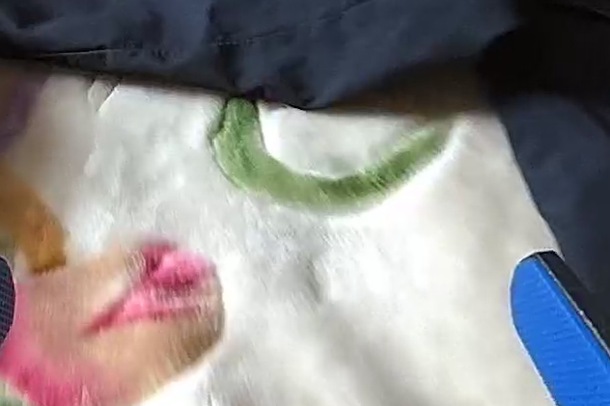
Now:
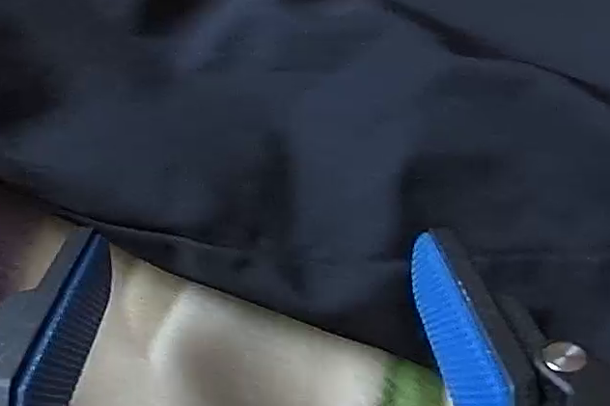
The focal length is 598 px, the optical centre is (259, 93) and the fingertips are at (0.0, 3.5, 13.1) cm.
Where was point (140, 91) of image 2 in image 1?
[90, 6]
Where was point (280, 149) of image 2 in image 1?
[158, 14]
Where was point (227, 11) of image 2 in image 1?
out of view
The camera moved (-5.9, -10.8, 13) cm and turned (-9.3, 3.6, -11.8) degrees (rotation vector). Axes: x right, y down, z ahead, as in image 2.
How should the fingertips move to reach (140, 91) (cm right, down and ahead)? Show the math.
Same point in image 1: (90, 6)
Lens distortion: small
Without the rotation = (90, 6) rotated by (9.3, -3.6, 11.8) degrees = (74, -138)
Disparity in y = -138 - 91 = -229 px
Pixels from centre = -138 - 93 = -231 px
Depth = (focal length × move down - pixels from centre × move ahead) / disparity = (598 × (-10.8) - (-231) × 13) / (-229) = (-6458.4 - (-3003)) / (-229) = -3455.4 / (-229) = 15.1 cm
Right of the camera = (x - centre x) × depth / focal length = (140 - 259) × 15.1 / 598 = -3.0 cm
Down from the camera = (y - centre y) × depth / focal length = (91 - 93) × 15.1 / 598 = -0.1 cm
From the fingertips = (right, down, depth) - fingertips = (-3.0, -0.1, 15.1) - (0.0, 3.5, 13.1) = (-3.0, -3.6, 2.0) cm
Between the fingers? no
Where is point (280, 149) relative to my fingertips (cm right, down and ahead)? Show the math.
Same point in image 1: (158, 14)
Lens distortion: small
Without the rotation = (158, 14) rotated by (9.3, -3.6, 11.8) degrees = (144, -113)
Disparity in y = -113 - 149 = -262 px
Pixels from centre = -113 - 93 = -206 px
Depth = (focal length × move down - pixels from centre × move ahead) / disparity = (598 × (-10.8) - (-206) × 13) / (-262) = (-6458.4 - (-2678)) / (-262) = -3780.4 / (-262) = 14.4 cm
Right of the camera = (x - centre x) × depth / focal length = (280 - 259) × 14.4 / 598 = 0.5 cm
Down from the camera = (y - centre y) × depth / focal length = (149 - 93) × 14.4 / 598 = 1.3 cm
From the fingertips = (right, down, depth) - fingertips = (0.5, 1.3, 14.4) - (0.0, 3.5, 13.1) = (0.5, -2.2, 1.3) cm
Between the fingers? no
